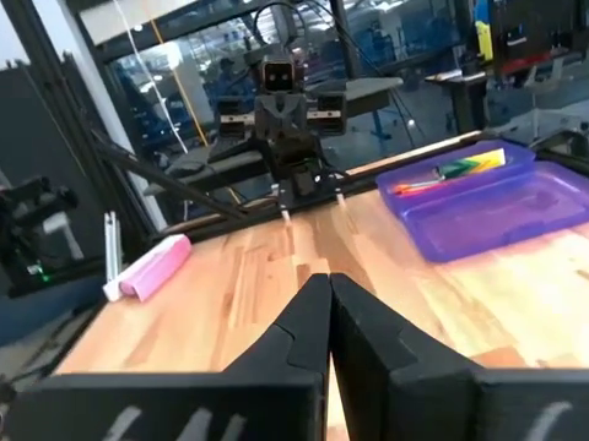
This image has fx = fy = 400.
What is the direct line distance between the surface at (571, 259) and the surface at (70, 402)?
=> 45.4 cm
Need depth of the surface at (571, 259) from the camera.
=> 38.3 cm
i need the depth for the surface at (227, 249)
=> 69.5 cm
the depth at the surface at (419, 67)?
=> 355.8 cm
Quick one: the surface at (280, 423) nearer the lens than the surface at (90, 33)? Write 1 for yes and 0 for no.
=> 1
Check whether the distance from the camera to the surface at (15, 49) exceeds 200 cm. Write 1 for yes and 0 for no.
=> 1
What is the depth value of the surface at (70, 402)?
=> 3.5 cm
If you measured straight from the surface at (227, 249) to the surface at (419, 67) with a ruler, what would you get?
=> 342.9 cm
